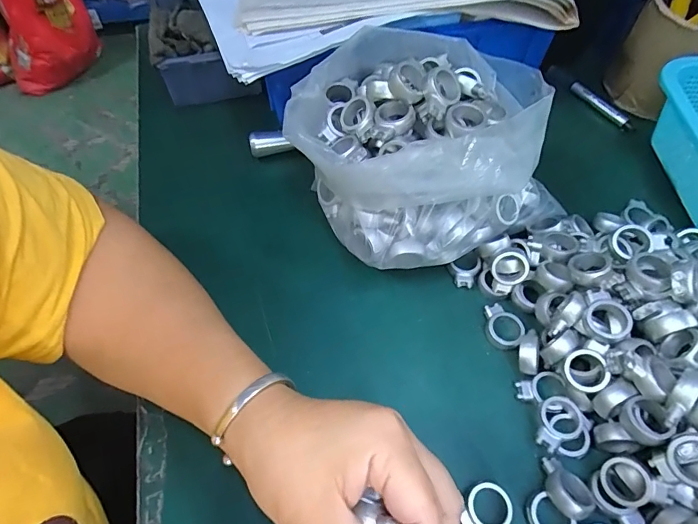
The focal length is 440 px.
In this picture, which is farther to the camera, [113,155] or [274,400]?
[113,155]

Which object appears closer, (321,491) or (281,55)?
(321,491)

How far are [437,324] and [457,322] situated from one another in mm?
15

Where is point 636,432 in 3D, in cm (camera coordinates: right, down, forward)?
(16.2, 9.6, 24.4)

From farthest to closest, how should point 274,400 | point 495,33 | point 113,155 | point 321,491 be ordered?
point 113,155
point 495,33
point 274,400
point 321,491

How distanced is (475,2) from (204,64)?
0.240 m

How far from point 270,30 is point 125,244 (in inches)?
8.12

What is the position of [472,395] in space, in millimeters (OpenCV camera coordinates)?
(83, 90, 293)

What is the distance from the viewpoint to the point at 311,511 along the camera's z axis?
0.183 m

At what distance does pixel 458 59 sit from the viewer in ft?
1.047

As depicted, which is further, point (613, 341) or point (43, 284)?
point (613, 341)

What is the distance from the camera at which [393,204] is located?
0.927ft

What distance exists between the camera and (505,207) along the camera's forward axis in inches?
13.05

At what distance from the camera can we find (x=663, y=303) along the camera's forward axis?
268mm

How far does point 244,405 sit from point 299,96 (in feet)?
0.675

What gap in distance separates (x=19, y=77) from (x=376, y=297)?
2.226 metres

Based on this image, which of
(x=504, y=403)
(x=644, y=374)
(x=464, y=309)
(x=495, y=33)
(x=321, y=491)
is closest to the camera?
(x=321, y=491)

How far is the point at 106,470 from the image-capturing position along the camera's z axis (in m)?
0.386

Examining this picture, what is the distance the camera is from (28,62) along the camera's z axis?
1770 mm

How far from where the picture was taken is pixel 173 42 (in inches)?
16.28

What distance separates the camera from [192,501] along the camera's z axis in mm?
256

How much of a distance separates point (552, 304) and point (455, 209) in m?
0.095

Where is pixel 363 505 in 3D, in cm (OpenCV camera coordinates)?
(0.6, 11.0, 19.8)
